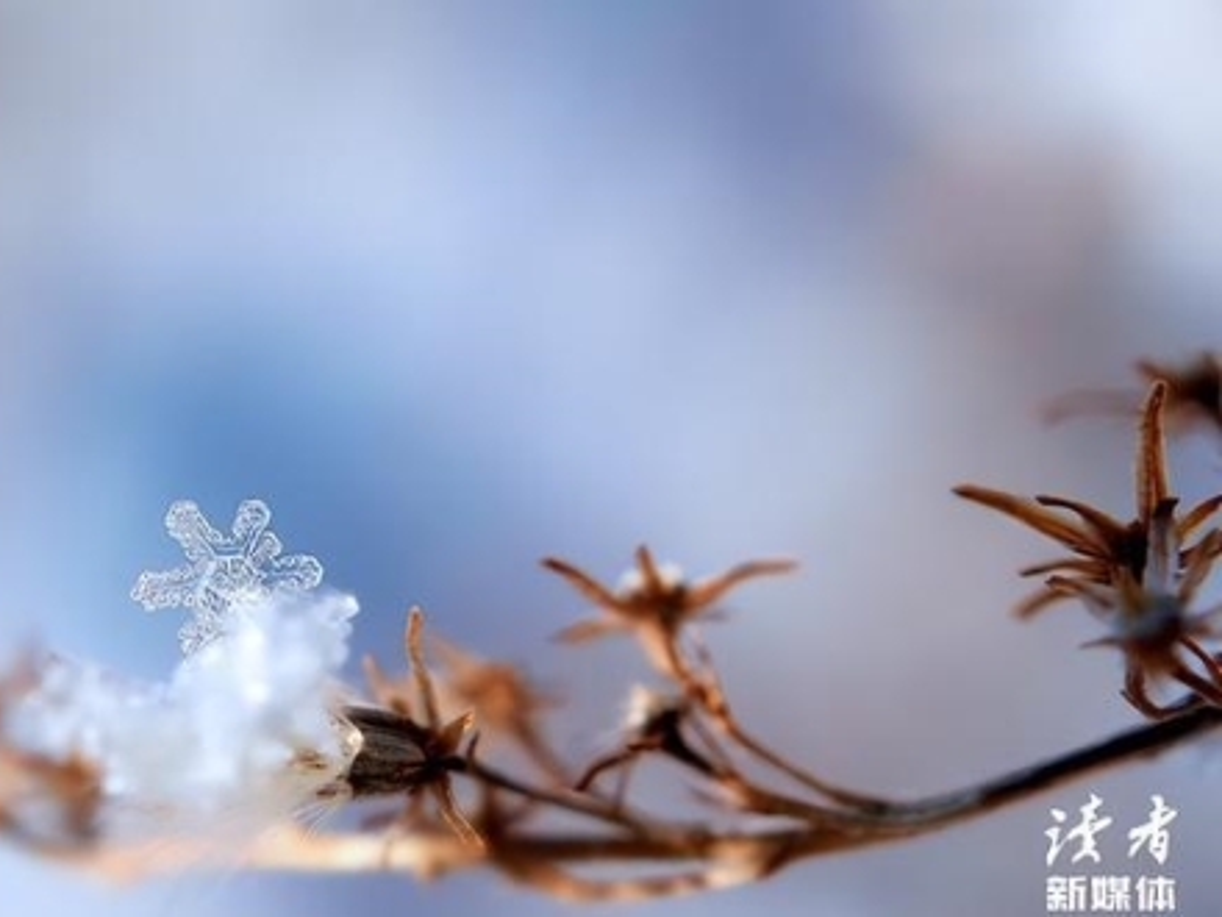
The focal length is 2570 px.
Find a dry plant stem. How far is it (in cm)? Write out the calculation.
Position in the image: (662, 843)
Edge pixels: (37, 851), (1220, 718)
Apparent size = sqrt((1220 - 37)**2 + (851 - 718)**2) = 1190 px
Actual size ~ 1.9 cm
Distance = focal length * actual size / apparent size = 2570 * 1.9 / 1190 = 4.1 cm
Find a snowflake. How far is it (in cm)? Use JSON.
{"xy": [223, 571], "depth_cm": 4.2}
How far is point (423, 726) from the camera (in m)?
0.040
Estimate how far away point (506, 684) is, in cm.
4.5
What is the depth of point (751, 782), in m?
0.040
